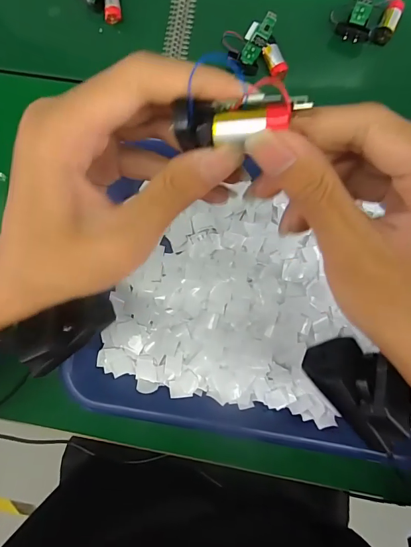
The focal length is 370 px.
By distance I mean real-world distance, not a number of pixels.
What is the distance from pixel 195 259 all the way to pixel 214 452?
185mm

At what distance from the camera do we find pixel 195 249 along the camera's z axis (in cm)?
35.0

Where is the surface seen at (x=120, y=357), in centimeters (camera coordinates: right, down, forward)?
(-7.9, 7.8, 34.6)

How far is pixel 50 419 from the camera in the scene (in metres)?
0.340

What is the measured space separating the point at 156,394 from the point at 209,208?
176 mm

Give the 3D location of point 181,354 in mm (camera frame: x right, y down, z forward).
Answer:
(-22, 74, 342)

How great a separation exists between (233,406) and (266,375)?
4.1 centimetres

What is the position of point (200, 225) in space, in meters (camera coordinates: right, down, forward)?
(-0.005, -0.046, 0.352)

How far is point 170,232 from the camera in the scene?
35.5 centimetres

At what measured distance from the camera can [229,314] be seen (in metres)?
0.346

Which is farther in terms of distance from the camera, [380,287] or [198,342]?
[198,342]

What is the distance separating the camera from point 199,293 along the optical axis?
0.345m

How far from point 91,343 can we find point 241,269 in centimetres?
15.6

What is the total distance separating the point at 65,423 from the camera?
1.128 feet

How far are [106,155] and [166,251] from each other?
183 millimetres

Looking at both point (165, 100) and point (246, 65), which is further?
point (246, 65)

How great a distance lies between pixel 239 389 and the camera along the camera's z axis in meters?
0.337

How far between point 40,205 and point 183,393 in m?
0.240

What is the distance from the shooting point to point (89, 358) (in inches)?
13.52

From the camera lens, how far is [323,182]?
13.9 centimetres
